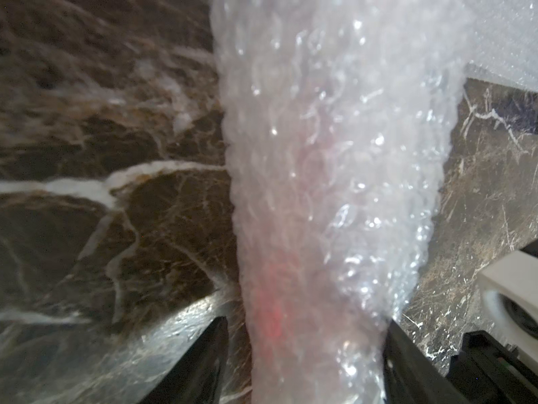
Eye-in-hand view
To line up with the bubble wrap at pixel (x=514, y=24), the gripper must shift right.
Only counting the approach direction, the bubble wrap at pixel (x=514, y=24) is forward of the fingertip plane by 191 mm.
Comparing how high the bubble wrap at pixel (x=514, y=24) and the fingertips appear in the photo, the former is higher.
